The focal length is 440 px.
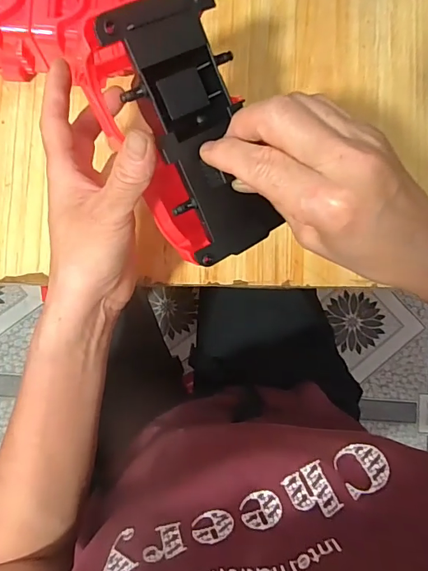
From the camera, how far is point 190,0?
0.771 feet

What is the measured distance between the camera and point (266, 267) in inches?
15.52

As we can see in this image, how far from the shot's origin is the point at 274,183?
0.207m

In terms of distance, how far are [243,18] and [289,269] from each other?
0.787ft

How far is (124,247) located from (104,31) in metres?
0.117

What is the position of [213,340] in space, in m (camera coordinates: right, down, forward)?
(-0.001, 0.065, 0.530)

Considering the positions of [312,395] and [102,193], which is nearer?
[102,193]

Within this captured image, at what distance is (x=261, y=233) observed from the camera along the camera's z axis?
0.275 meters

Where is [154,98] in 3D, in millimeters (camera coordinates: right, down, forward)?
(-34, -105, 239)

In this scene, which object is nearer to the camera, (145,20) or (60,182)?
(145,20)

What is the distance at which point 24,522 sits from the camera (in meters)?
0.301

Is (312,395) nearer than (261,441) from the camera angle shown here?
No

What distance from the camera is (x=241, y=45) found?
0.398 metres

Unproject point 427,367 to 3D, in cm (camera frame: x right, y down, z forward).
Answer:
(46.7, 17.8, 97.4)

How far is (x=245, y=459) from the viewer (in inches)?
11.30

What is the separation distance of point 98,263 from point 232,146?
102mm

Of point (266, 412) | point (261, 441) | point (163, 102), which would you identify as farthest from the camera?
point (266, 412)

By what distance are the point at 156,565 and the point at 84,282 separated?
0.502 ft

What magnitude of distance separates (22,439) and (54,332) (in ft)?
0.277

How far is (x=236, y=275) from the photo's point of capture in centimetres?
39.1

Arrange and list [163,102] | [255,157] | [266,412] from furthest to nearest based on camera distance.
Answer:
1. [266,412]
2. [163,102]
3. [255,157]

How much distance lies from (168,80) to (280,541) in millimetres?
259

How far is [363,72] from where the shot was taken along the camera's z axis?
405mm
